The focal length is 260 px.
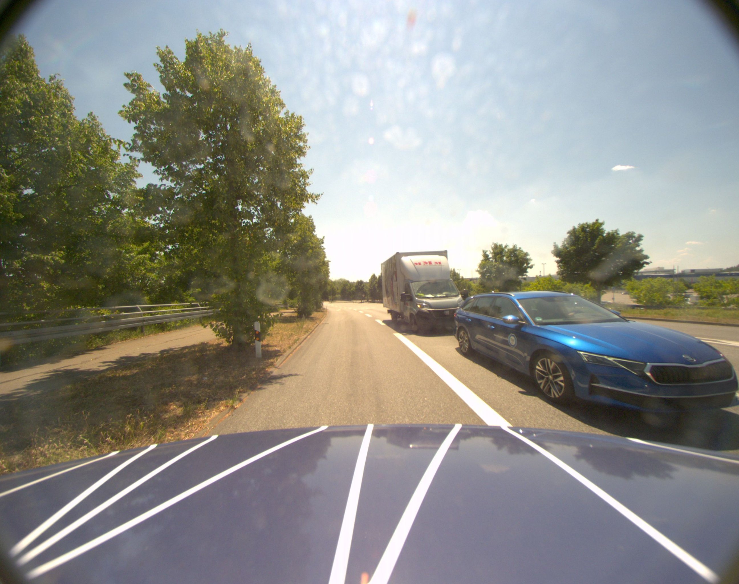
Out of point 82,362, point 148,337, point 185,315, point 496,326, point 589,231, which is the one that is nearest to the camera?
point 496,326

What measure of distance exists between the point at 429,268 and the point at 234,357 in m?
7.63

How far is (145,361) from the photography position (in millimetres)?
6575

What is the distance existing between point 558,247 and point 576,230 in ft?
7.07

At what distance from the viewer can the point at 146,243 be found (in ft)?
20.9

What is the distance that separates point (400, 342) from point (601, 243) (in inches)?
1042

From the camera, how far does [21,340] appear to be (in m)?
5.96

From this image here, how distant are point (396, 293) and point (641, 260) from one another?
27011 millimetres

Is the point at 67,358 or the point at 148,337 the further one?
the point at 148,337

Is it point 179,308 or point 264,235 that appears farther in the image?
point 179,308

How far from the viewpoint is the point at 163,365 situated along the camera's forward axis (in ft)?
19.6

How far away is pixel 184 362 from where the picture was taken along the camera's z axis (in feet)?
20.6

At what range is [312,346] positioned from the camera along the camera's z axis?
8679mm

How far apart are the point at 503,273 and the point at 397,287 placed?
33840 millimetres

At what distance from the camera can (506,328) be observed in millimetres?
3995

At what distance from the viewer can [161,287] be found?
42.3 feet

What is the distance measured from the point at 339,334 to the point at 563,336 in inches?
331

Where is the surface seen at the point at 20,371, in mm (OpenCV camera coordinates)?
(-7774, 1698, 5763)

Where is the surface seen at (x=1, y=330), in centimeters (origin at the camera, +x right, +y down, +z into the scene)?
(-859, 83, 603)

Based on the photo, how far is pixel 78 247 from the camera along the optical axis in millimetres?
6903

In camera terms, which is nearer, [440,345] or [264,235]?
[440,345]

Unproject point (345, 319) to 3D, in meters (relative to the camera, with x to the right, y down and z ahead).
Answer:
(-1.81, 1.73, 18.19)

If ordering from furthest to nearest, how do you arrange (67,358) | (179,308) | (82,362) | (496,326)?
1. (179,308)
2. (67,358)
3. (82,362)
4. (496,326)
